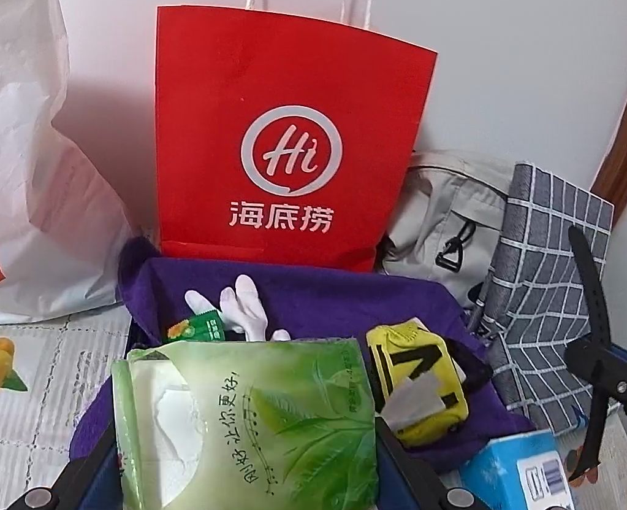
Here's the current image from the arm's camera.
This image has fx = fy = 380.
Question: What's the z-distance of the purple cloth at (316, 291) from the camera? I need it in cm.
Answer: 38.7 cm

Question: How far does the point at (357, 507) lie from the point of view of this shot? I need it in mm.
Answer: 87 mm

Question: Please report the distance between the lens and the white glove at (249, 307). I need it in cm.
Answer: 32.3 cm

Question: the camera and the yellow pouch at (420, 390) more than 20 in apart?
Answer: No

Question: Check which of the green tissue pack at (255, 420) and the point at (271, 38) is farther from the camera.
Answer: The point at (271, 38)

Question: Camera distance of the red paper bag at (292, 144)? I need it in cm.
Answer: 30.8 cm

